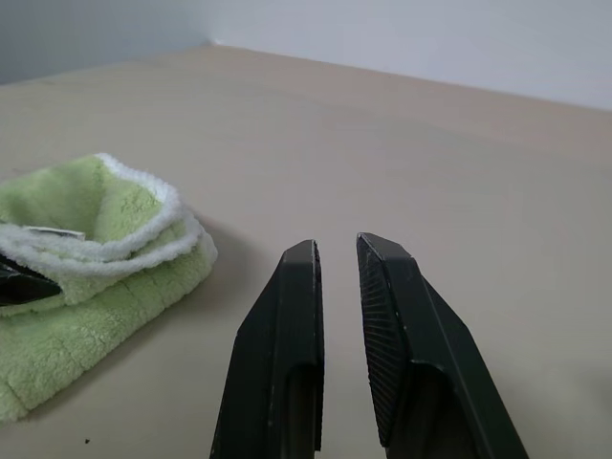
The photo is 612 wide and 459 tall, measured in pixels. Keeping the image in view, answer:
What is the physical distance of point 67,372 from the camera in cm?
17.0

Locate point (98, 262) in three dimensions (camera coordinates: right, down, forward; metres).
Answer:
(-0.090, 0.015, 0.167)

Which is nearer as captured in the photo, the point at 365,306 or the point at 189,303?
the point at 365,306

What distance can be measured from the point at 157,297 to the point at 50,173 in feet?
0.32

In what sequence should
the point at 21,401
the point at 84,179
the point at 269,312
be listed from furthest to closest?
1. the point at 84,179
2. the point at 21,401
3. the point at 269,312

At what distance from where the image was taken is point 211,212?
28.3cm

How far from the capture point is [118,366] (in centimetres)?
18.1

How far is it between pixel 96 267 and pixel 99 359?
4.9cm

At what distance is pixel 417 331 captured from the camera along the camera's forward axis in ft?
0.20

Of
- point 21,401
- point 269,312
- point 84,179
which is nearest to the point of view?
point 269,312

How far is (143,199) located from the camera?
0.20 metres

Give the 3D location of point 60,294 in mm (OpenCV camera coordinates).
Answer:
(-108, 29, 168)

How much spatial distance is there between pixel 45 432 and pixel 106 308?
55mm

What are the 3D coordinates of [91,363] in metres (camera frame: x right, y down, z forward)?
(-0.099, 0.064, 0.177)

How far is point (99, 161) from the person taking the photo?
232mm

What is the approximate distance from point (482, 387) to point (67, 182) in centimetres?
23.3

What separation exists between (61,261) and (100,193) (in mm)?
74

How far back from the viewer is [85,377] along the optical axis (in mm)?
177

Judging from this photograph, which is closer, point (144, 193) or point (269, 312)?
point (269, 312)

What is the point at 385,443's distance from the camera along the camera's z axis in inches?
2.70

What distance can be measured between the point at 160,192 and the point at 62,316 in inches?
2.99

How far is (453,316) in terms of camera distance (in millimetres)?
67

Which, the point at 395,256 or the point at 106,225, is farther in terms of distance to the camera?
the point at 106,225
